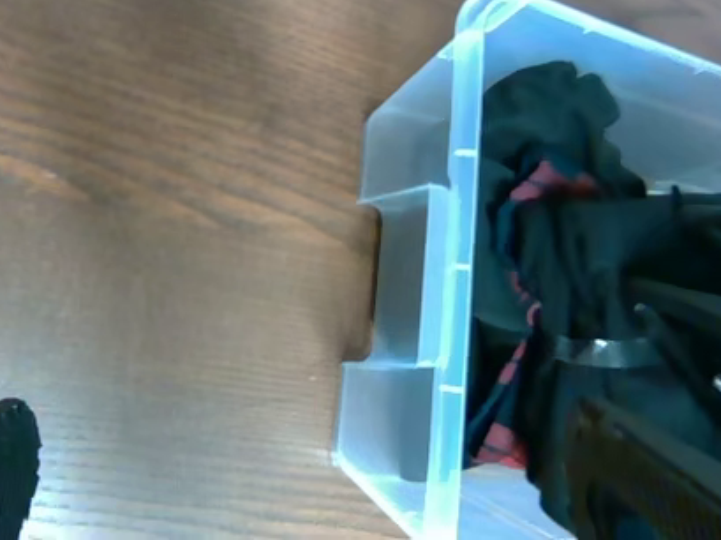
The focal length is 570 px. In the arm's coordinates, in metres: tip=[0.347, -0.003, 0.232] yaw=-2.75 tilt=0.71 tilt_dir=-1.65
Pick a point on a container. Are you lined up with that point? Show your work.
Container: at (714, 133)
Where the gripper would land if lowered vertically: (126, 348)
Gap right in the picture ~ 0.390 m
Gap up in the picture ~ 0.151 m
Picture right, in the arm's axes = (cos(yaw), sin(yaw)) = (cos(-2.75), sin(-2.75)) = (-0.924, -0.382)
Picture up, in the arm's axes = (-sin(yaw), cos(yaw)) = (0.382, -0.924)
Move = gap right * picture right + gap up * picture up = 0.390 * (-0.924, -0.382) + 0.151 * (0.382, -0.924) = (-0.303, -0.289) m
New position = tip + move = (0.347, -0.003) + (-0.303, -0.289) = (0.044, -0.292) m
Distance to move = sqrt((-0.303)**2 + (-0.289)**2) = 0.419 m
Lined up (within 0.02 m)? 0.419 >= 0.02, so no
